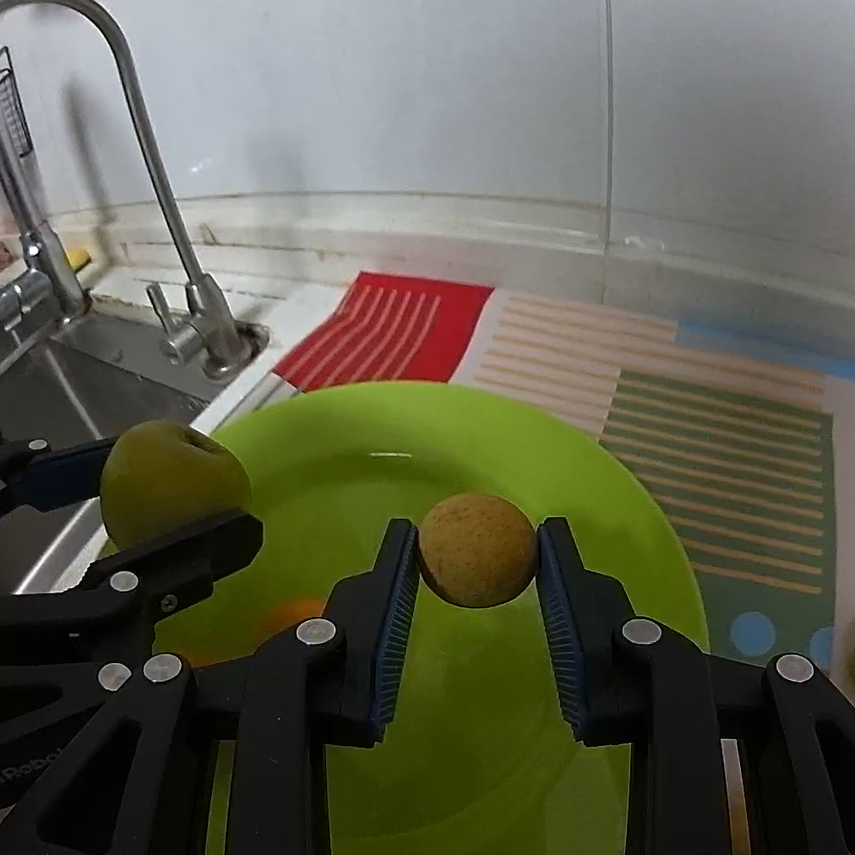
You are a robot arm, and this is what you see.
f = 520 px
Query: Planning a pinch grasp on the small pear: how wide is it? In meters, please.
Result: 0.025 metres
